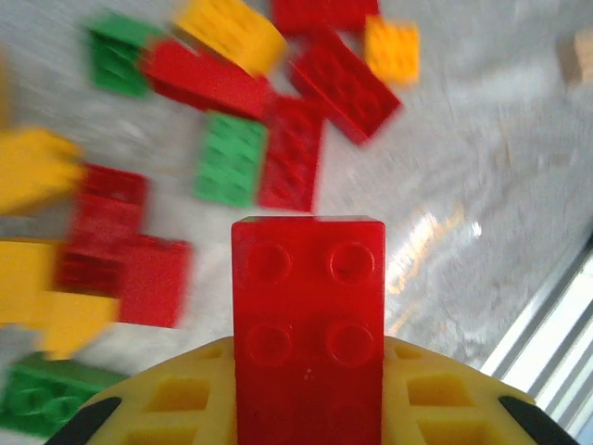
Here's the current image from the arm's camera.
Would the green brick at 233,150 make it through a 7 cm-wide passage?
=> yep
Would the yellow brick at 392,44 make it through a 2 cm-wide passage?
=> nope
